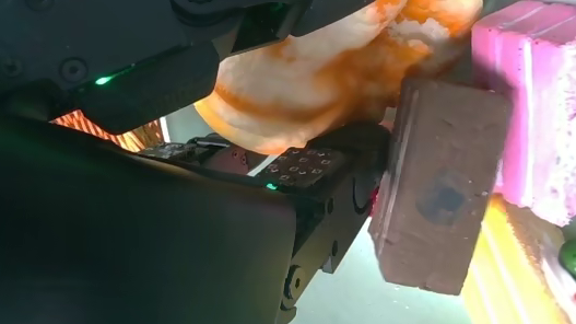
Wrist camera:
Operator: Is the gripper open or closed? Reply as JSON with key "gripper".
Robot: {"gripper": "open"}
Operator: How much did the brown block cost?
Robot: Can't tell from the photo.
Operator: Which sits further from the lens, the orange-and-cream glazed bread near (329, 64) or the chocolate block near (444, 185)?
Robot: The orange-and-cream glazed bread
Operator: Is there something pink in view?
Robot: Yes, at the right.
